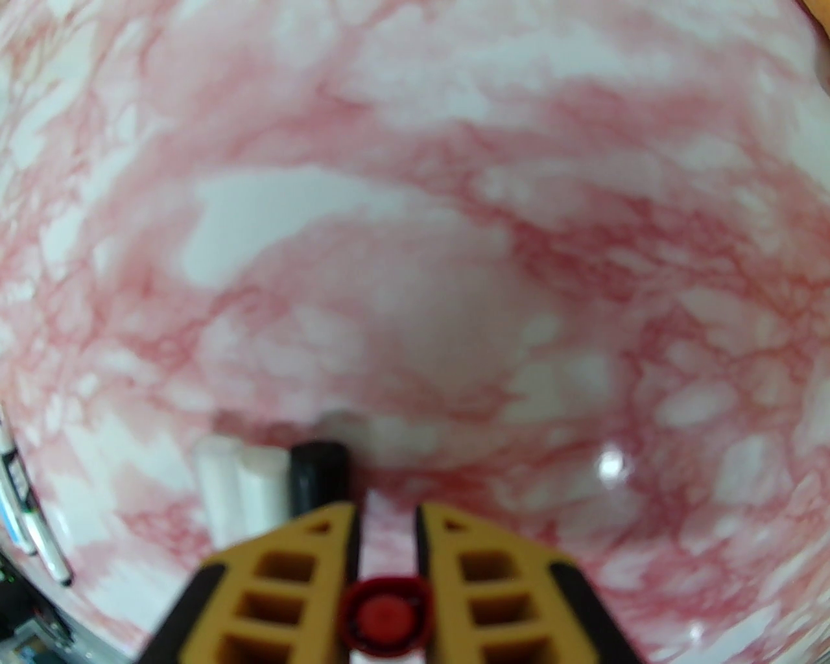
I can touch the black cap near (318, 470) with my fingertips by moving 1.9 centimetres left, 0.8 centimetres up and 1.1 centimetres forward.
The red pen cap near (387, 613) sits 3.4 centimetres from the gripper's fingertips.
